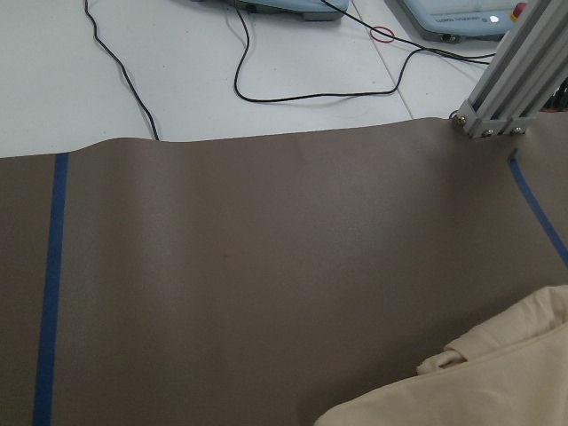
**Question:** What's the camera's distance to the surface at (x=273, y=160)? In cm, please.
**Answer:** 36.4 centimeters

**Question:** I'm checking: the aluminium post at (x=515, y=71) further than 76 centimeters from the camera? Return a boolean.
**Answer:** False

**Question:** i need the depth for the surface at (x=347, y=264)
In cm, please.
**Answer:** 31.7 centimeters

